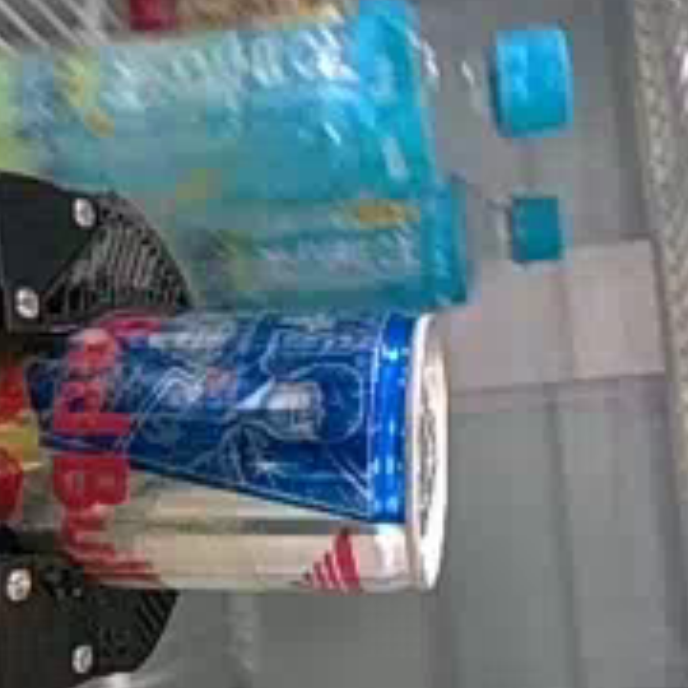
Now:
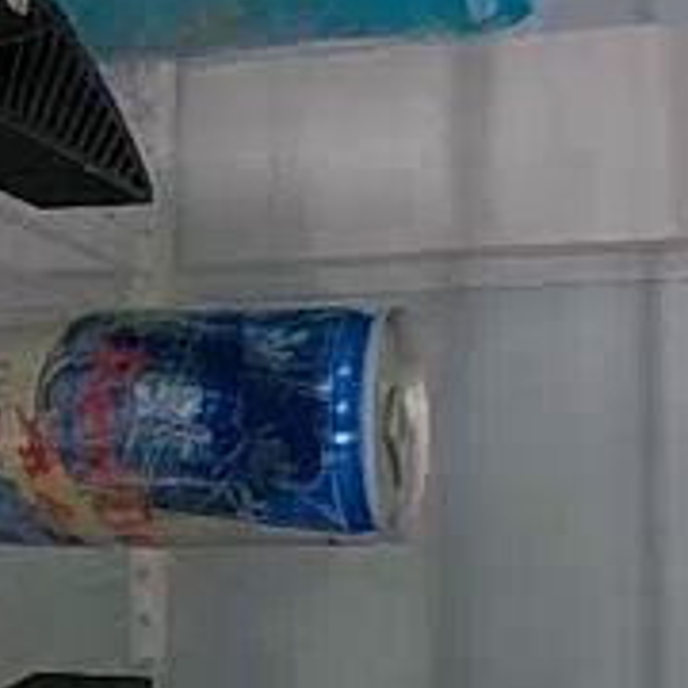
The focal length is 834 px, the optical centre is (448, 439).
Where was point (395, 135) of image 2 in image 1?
hidden
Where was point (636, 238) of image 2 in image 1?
[539, 382]
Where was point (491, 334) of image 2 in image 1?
[454, 445]
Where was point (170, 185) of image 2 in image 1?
hidden
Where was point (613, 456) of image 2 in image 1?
[537, 516]
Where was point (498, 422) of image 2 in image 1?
[463, 500]
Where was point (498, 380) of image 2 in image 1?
[461, 473]
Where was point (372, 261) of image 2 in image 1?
hidden
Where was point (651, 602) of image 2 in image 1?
[568, 606]
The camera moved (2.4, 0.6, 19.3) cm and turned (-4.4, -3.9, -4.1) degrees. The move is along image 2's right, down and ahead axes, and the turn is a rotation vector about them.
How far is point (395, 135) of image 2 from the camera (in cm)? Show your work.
In image 1: hidden, so can't triangulate
Depth by eye ≈ 33.1 cm
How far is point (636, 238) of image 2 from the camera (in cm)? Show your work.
In image 1: (539, 382)
Lens distortion: small
Corrected for the turn = (539, 382) rotated by (4.4, 3.9, 4.1) degrees = (604, 325)
Parallax in y = 325 - 238 = 87 px
Pixels from centre = 325 - 439 = -114 px
Depth = (focal length · move down - pixels from centre · move ahead) / parallax = (834 · 0.6 - (-114) · 19.3) / 87 = (500.4 - (-2200.2)) / 87 = 2700.6 / 87 = 31.0 cm
